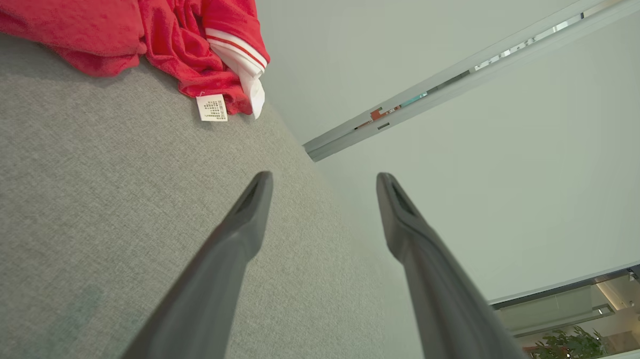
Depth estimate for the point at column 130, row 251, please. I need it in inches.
Roughly 6.5in.
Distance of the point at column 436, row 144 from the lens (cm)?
The depth is 77.2cm.
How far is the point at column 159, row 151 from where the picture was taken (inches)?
That's 8.1in.
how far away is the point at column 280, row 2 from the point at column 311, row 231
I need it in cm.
Roughly 55.2cm in a straight line.
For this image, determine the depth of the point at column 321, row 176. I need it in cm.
About 50.3cm from the camera.
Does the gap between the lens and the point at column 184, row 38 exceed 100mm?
Yes.
